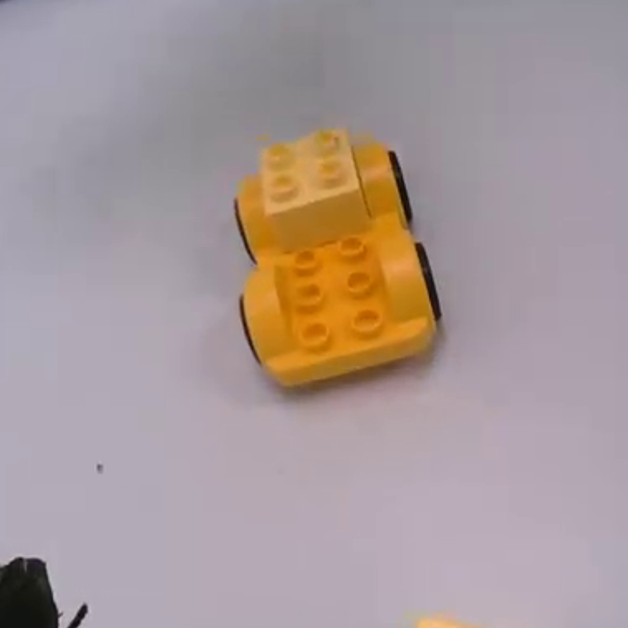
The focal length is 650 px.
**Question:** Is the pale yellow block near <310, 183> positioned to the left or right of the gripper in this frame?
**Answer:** left

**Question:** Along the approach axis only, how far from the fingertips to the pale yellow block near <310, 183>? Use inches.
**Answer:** 5.5 in

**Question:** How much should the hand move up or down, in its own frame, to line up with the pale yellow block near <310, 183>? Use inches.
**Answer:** 1.3 in up

